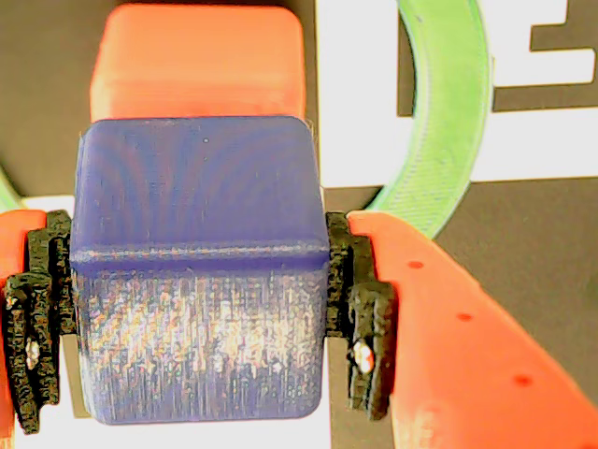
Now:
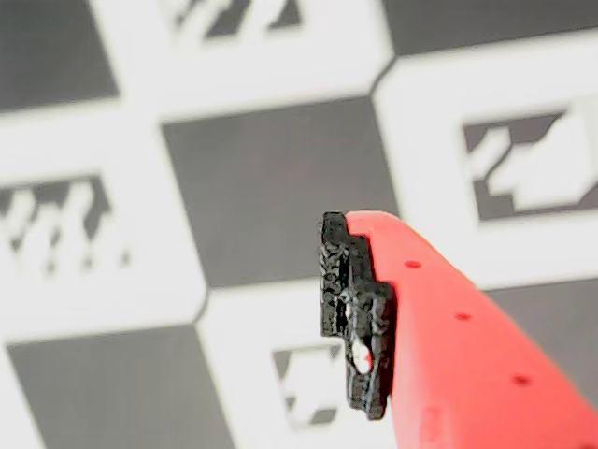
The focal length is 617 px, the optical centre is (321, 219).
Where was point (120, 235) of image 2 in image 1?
out of view
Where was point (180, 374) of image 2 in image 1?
out of view
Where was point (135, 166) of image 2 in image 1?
out of view
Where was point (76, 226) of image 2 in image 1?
out of view
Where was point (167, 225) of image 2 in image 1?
out of view
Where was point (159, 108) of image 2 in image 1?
out of view
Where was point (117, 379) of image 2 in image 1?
out of view
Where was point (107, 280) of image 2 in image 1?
out of view
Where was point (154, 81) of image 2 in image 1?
out of view
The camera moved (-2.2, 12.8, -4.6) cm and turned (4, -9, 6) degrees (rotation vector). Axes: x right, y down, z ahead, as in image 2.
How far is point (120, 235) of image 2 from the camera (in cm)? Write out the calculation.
Match in image 1: out of view, so can't triangulate
Estimated depth ≈ 37.9 cm
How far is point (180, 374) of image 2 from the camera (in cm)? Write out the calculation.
Match in image 1: out of view, so can't triangulate
Estimated depth ≈ 41.1 cm
